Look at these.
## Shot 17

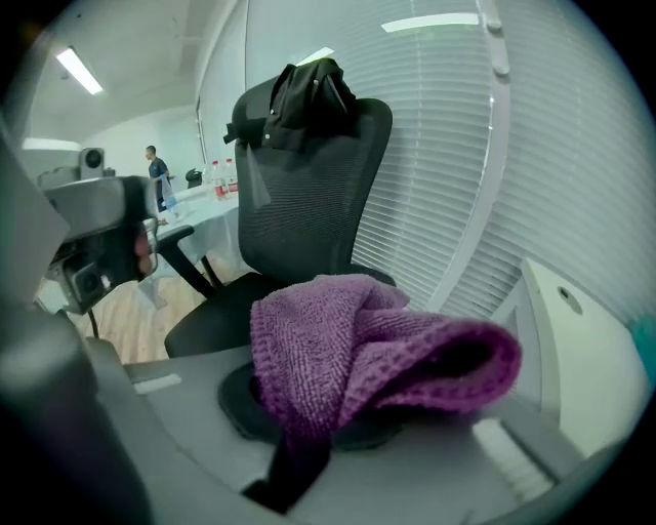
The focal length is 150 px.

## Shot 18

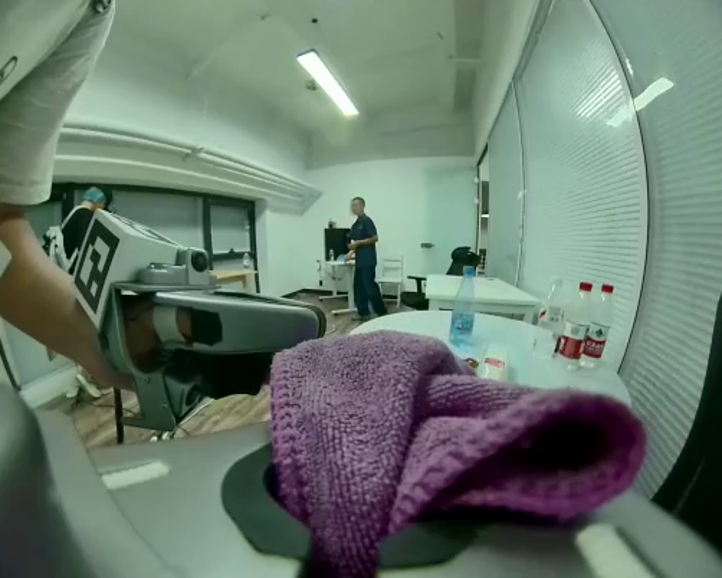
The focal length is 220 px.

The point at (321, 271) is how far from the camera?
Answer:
4018mm, roughly.
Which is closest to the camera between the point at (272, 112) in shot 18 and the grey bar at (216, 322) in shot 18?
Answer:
The grey bar at (216, 322) in shot 18 is nearer the lens.
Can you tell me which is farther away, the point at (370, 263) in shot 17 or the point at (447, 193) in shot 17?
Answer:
The point at (370, 263) in shot 17, by depth.
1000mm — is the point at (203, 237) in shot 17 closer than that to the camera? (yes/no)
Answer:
yes
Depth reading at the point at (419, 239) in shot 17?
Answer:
Estimated at 376mm.
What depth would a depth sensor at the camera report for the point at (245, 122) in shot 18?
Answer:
Estimated at 2474mm.
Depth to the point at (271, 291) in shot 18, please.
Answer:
The camera is 3667mm from the point at (271, 291) in shot 18.
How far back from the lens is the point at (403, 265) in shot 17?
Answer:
Roughly 444mm from the viewpoint.
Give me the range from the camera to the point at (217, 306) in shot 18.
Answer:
Estimated at 103mm.
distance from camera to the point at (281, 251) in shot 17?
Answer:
I'd estimate 487mm.
